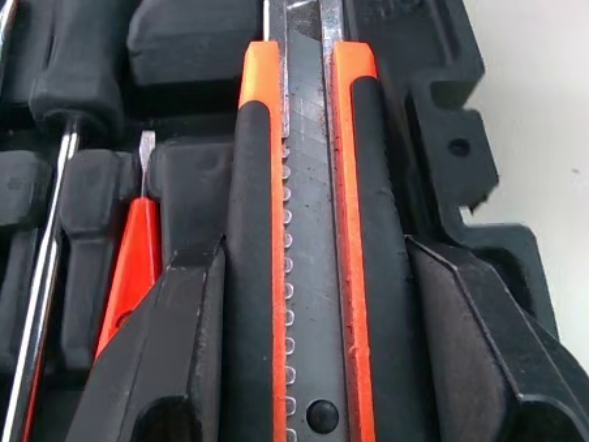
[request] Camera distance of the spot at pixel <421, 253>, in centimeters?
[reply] 8.6 cm.
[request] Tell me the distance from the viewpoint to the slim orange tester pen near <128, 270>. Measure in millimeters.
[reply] 103 mm.
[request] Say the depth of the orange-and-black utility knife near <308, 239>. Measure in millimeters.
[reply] 92 mm.
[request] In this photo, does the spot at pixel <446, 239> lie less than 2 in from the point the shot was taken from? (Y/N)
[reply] N.
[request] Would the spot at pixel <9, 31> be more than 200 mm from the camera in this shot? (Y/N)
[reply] N.
